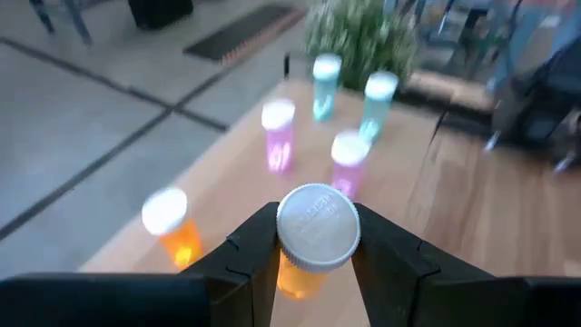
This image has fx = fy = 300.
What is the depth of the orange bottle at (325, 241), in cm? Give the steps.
True size ~ 2.3 cm
Opposite edges: (281, 241), (358, 241)
Apparent size = 358 - 281 = 77 px
Depth = focal length * true size / apparent size = 300 * 2.3 / 77 = 9.0 cm
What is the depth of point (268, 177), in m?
0.272
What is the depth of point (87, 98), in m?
2.089
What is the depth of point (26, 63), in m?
2.405
